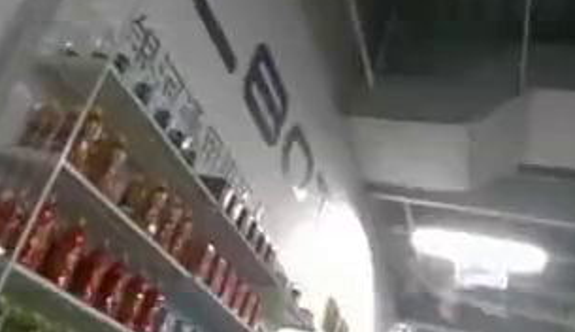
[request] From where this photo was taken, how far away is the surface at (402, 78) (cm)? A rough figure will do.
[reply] 501 centimetres
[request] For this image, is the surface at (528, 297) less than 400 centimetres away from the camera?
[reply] nope
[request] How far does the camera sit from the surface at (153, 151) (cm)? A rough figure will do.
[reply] 216 centimetres
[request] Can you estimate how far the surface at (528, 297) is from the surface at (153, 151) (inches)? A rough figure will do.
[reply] 235 inches
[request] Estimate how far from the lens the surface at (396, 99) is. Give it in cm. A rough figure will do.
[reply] 491 centimetres
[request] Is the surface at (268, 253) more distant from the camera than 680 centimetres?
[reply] nope
